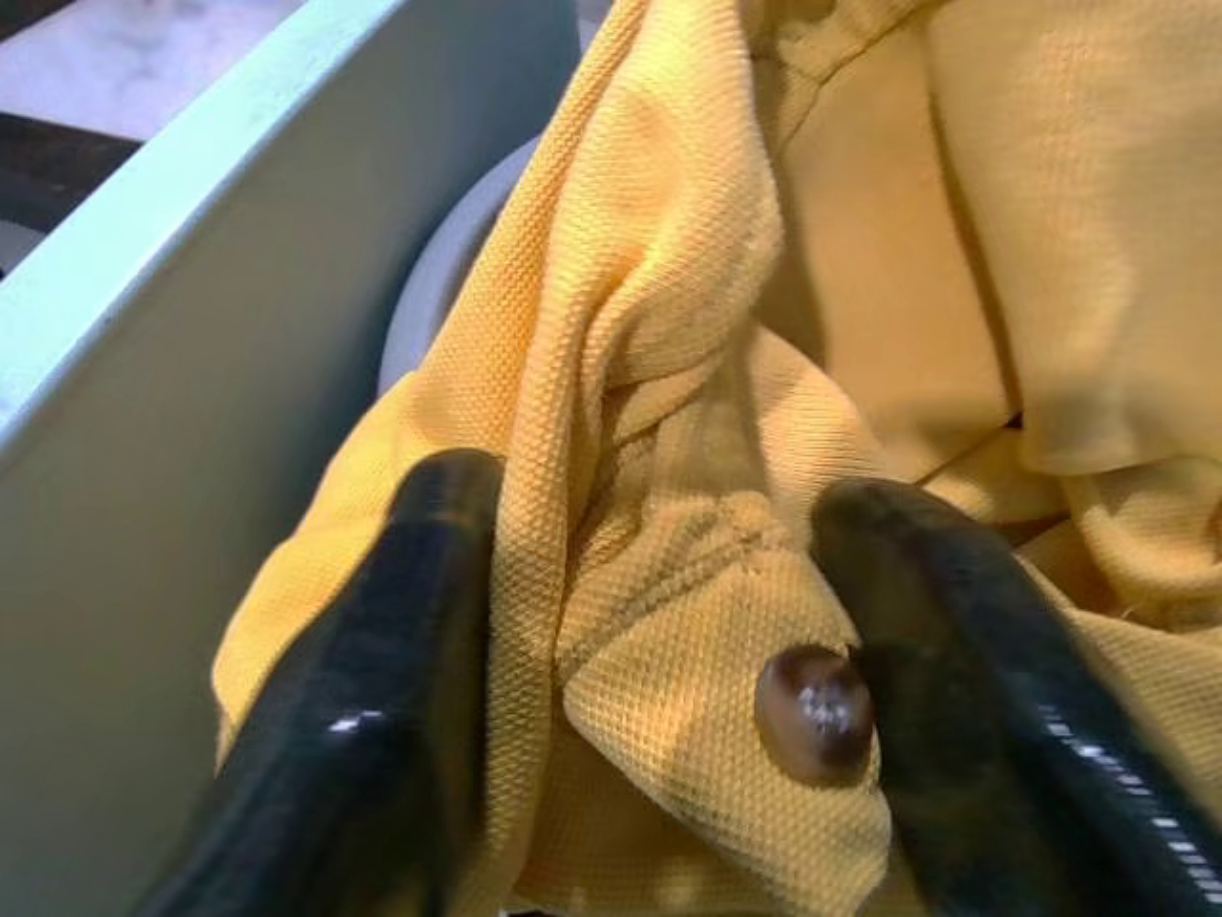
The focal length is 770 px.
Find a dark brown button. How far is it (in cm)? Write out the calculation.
Pixel: (818, 711)
Edges: (814, 646), (814, 786)
Apparent span = 786 − 646 = 140 px
Physical span ≈ 1.2 cm
Distance from the camera = focal length × physical span / apparent span = 770 × 1.2 / 140 = 6.6 cm
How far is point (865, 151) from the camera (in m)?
0.12
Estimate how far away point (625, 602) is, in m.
0.08
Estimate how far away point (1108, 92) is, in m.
0.09
